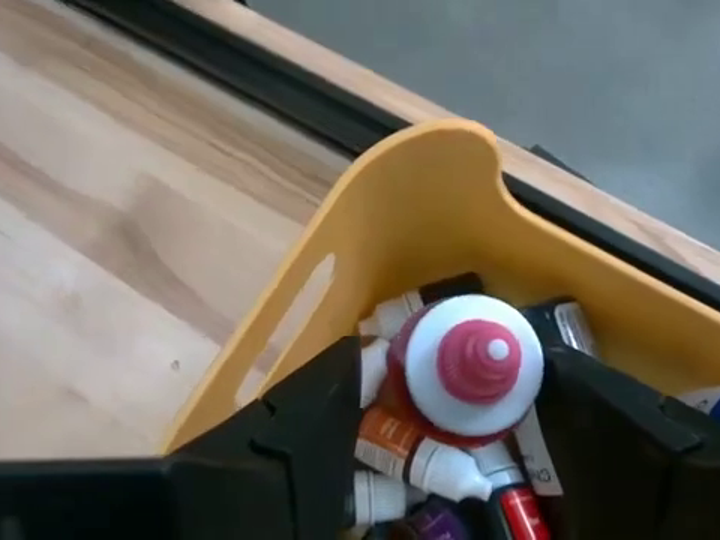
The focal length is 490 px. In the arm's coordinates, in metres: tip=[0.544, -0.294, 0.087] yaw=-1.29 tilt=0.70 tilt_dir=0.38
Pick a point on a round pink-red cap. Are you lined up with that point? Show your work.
Round pink-red cap: at (471, 360)
Going straight down, the gripper lands at: (452, 354)
Error right in the image: about 0.003 m
Error up in the image: about -0.004 m
Image right, in the arm's axes = (cos(yaw), sin(yaw)) = (cos(-1.29), sin(-1.29)) = (0.277, -0.961)
Image up, in the arm's axes = (-sin(yaw), cos(yaw)) = (0.961, 0.277)
Move = error right * image right + error up * image up = 0.003 * (0.277, -0.961) + (-0.004) * (0.961, 0.277) = (-0.003, -0.004) m
Goal = tip + move = (0.544, -0.294) + (-0.003, -0.004) = (0.541, -0.298) m
Distance to move = sqrt((-0.003)^2 + (-0.004)^2) = 0.005 m
Lined up (within 0.02 m)? 0.005 < 0.02, so yes
